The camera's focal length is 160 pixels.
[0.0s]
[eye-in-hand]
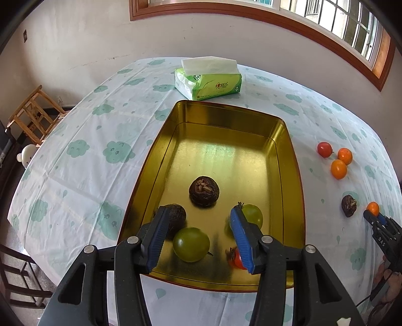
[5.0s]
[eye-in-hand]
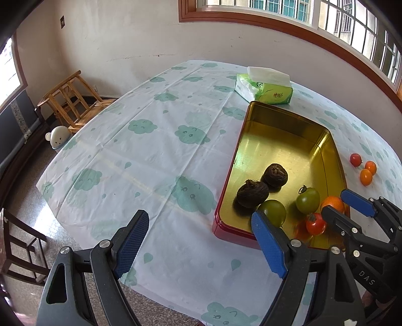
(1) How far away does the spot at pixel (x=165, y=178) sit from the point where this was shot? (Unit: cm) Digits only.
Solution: 21.6
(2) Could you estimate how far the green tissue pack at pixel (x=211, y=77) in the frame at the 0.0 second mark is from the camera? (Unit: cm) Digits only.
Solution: 27.5
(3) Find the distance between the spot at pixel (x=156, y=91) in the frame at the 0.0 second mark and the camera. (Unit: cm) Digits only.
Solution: 33.6
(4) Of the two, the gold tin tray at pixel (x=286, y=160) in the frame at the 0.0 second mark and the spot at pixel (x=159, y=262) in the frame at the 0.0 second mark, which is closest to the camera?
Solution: spot at pixel (x=159, y=262) in the frame at the 0.0 second mark
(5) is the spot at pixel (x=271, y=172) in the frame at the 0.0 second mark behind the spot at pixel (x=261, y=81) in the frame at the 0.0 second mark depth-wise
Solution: no
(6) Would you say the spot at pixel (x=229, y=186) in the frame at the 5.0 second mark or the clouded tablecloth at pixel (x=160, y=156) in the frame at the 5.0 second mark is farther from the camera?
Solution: clouded tablecloth at pixel (x=160, y=156) in the frame at the 5.0 second mark
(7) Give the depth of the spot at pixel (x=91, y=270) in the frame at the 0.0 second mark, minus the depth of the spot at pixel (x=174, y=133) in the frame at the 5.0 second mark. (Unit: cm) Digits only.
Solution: -22.4
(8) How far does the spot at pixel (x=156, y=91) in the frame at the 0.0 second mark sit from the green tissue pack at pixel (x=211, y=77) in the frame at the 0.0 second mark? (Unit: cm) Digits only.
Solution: 14.4
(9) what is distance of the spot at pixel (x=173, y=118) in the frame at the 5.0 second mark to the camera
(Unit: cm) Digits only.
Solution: 29.8
